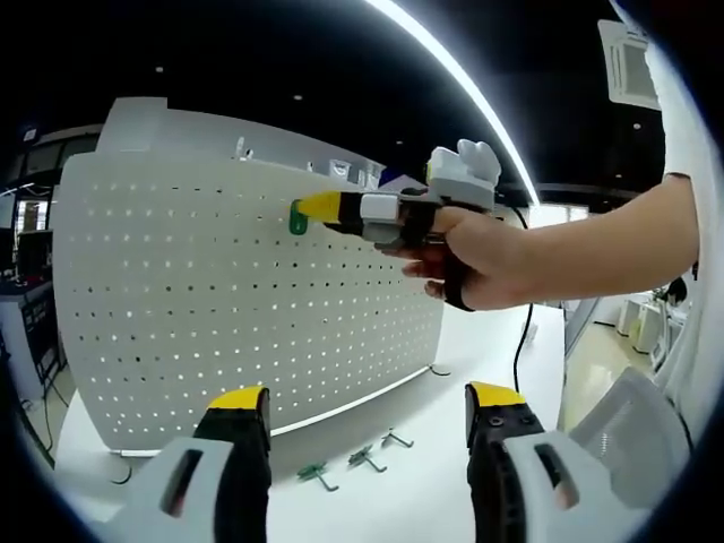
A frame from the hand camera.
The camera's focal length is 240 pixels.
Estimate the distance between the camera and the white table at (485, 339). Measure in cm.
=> 79.5
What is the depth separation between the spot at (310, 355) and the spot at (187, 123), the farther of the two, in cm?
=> 135.8
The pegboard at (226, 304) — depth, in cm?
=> 23.4
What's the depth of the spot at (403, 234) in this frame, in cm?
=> 21.5
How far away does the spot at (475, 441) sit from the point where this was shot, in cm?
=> 6.9
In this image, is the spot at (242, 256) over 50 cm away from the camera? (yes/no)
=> no
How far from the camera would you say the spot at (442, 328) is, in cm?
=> 92.1
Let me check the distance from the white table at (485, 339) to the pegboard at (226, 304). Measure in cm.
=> 85.1
